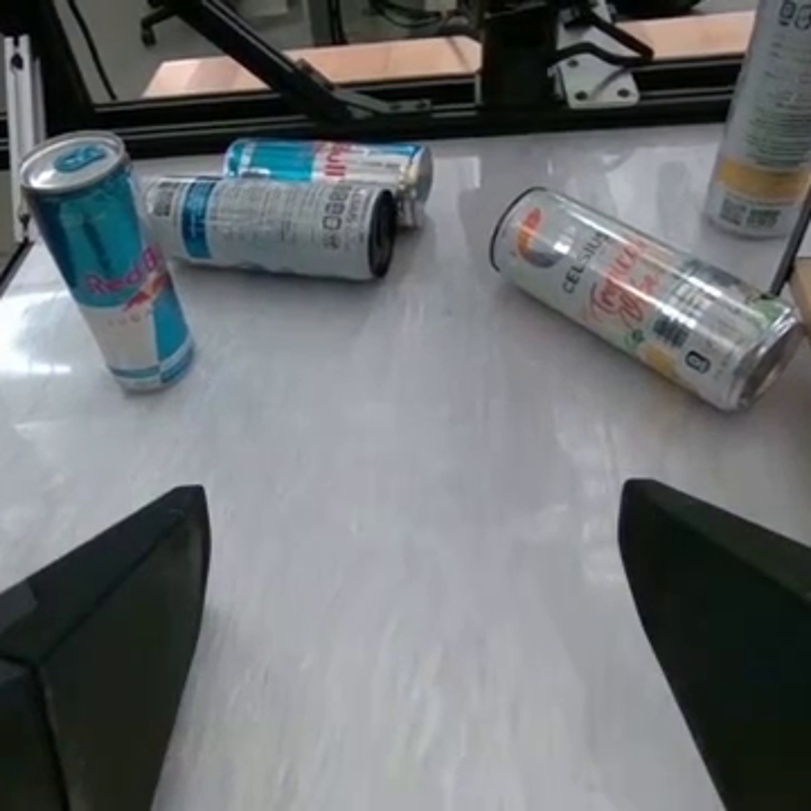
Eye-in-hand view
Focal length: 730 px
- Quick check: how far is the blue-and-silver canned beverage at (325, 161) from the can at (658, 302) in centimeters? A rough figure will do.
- around 22 cm
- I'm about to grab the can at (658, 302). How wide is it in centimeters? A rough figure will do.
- around 5 cm
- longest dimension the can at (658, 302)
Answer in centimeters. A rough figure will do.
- around 16 cm
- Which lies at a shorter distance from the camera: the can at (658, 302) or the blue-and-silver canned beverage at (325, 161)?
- the can
